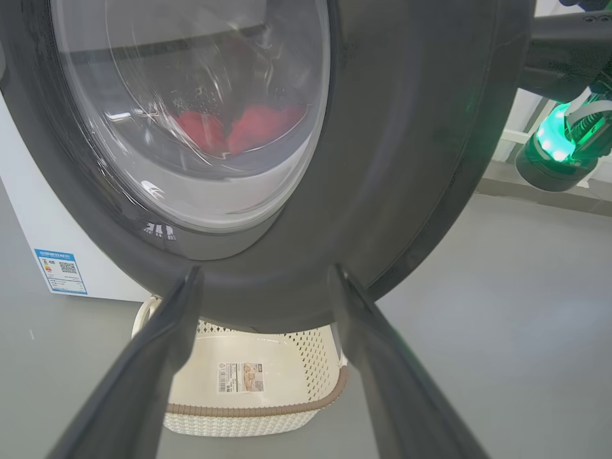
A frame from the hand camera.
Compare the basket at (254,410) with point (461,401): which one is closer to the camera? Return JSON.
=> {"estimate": "basket at (254,410)"}
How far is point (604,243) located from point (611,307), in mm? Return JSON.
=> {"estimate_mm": 373}
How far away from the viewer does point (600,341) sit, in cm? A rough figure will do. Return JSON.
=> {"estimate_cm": 77}
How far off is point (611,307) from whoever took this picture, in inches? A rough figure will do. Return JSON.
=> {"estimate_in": 35}
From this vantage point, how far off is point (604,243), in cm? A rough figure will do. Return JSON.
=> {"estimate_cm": 115}
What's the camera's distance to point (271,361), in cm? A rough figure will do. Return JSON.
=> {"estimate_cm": 54}
